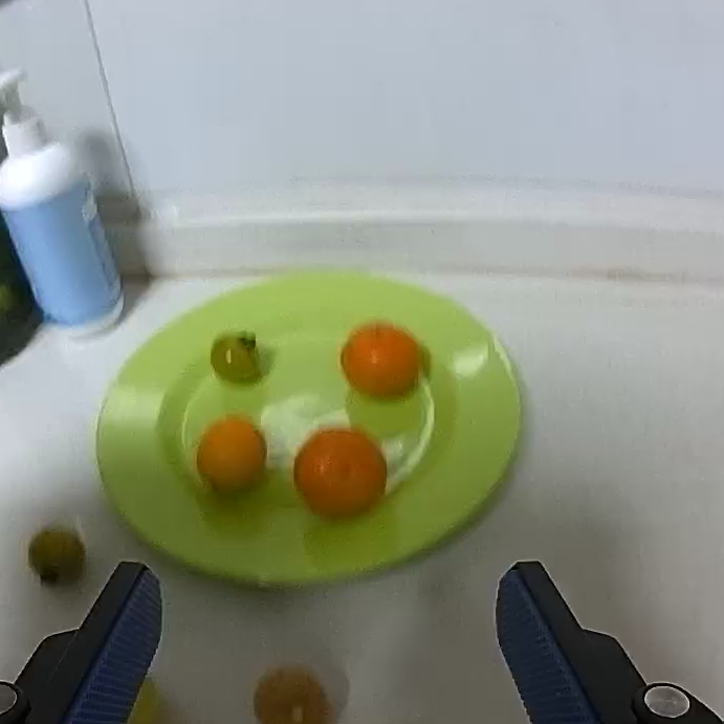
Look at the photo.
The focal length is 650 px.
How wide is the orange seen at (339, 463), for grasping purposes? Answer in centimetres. 4.0 centimetres, roughly.
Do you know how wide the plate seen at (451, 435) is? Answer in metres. Looks like 0.216 metres.
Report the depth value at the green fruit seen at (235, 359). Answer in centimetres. Roughly 35.2 centimetres.
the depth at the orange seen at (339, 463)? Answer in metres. Estimated at 0.272 metres.
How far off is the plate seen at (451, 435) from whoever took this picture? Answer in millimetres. Close to 313 millimetres.
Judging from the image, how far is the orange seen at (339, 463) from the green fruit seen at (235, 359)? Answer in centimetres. Just about 10.9 centimetres.
